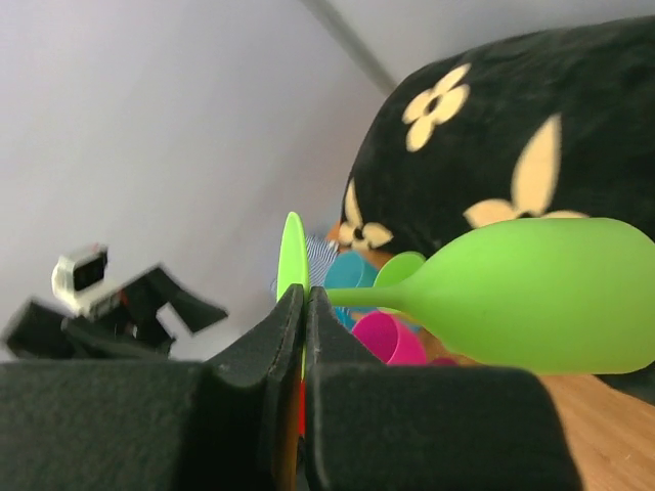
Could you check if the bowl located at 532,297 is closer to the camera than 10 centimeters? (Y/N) N
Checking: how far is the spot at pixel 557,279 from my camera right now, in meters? It's about 0.167 meters away.
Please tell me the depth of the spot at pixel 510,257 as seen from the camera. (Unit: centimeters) Somewhere near 17.4 centimeters.
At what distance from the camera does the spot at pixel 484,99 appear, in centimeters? Roughly 44.4 centimeters.
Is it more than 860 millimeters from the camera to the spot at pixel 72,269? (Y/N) N
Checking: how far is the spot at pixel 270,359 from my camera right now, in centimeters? The spot at pixel 270,359 sits about 7.9 centimeters away.
